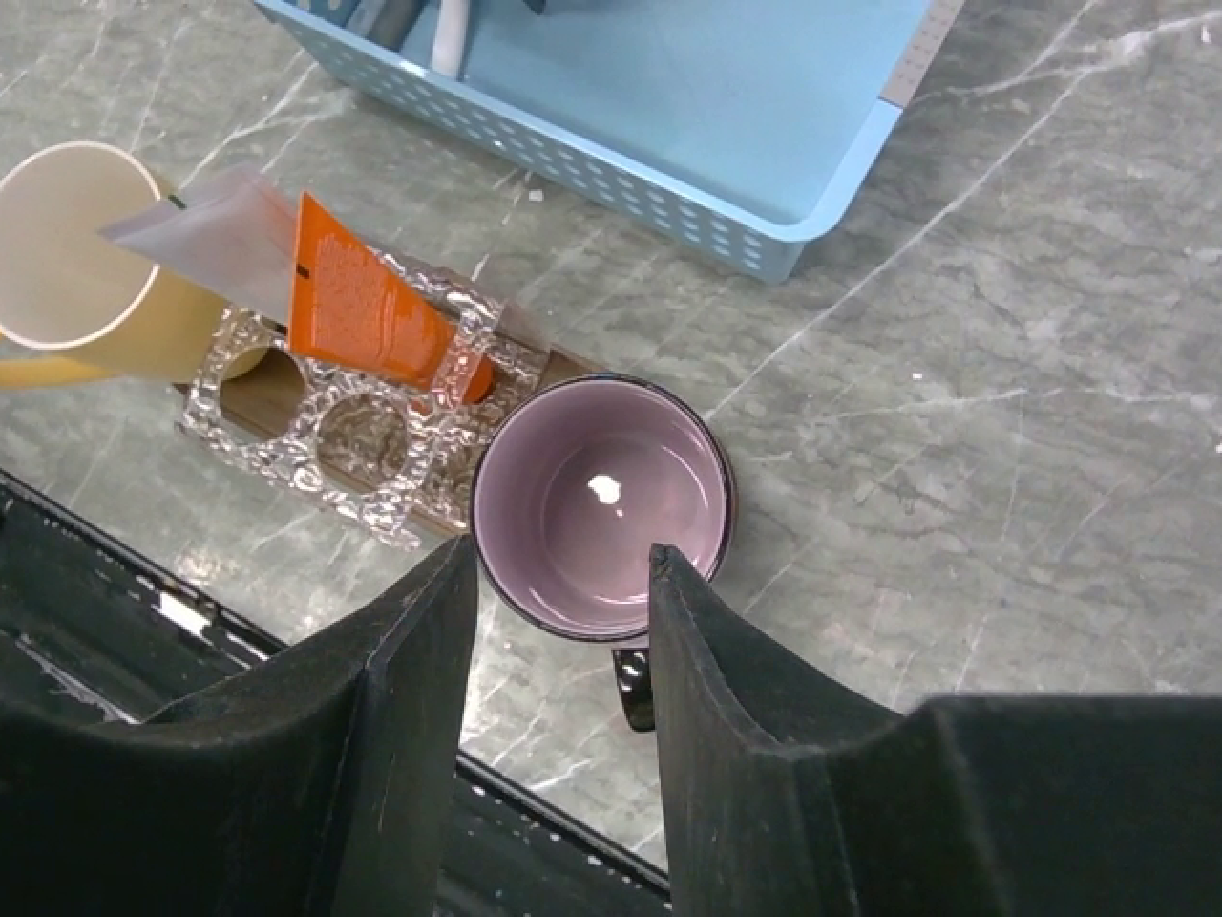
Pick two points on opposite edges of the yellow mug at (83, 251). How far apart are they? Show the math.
Physical size ≈ 10.1 cm
Edges: (83, 142), (83, 381)
Size in pixels = 381 - 142 = 239 px
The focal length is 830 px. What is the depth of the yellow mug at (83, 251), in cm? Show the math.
Distance from the camera = focal length * physical size / size in pixels = 830 * 10.1 / 239 = 35.1 cm
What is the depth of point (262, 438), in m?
0.312
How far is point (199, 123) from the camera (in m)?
0.450
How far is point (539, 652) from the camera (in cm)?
38.8
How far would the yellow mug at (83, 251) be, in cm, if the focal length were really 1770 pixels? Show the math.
Distance from the camera = focal length * physical size / size in pixels = 1770 * 10.1 / 239 = 74.8 cm
